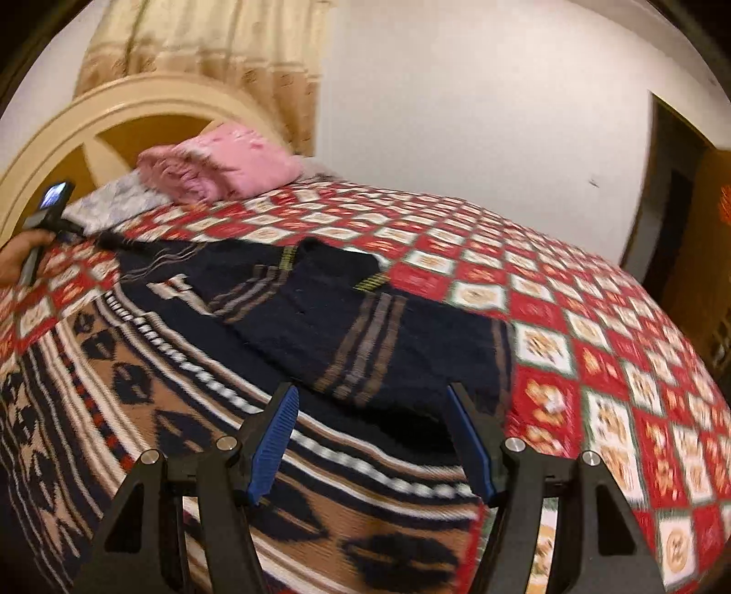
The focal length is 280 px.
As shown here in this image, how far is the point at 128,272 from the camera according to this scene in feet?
1.00

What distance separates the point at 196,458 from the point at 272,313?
8.62 inches

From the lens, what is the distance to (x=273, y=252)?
38.0cm

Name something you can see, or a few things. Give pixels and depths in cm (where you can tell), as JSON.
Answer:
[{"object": "dark doorway", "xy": [672, 192]}, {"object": "navy knit sweater", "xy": [366, 329], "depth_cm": 27.1}, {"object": "red patchwork bedspread", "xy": [594, 347], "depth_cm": 29.7}]

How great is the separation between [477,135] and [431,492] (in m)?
2.03

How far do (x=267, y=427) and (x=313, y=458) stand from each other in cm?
9.3

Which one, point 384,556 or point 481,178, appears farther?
point 481,178

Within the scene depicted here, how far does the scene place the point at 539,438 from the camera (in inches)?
7.28

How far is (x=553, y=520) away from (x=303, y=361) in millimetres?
230

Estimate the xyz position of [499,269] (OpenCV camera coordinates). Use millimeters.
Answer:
(253, -87, 498)

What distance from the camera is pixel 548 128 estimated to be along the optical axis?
1.32 m

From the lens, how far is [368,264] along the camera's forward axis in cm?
35.8

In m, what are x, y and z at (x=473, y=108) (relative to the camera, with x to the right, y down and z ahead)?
(0.709, -1.391, 1.420)

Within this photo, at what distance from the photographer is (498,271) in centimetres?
48.5

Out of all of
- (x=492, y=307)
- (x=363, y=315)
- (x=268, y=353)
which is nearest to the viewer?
(x=268, y=353)

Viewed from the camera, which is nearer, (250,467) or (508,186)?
(250,467)

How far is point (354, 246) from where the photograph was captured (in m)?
0.48

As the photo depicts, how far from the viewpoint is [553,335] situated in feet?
1.02
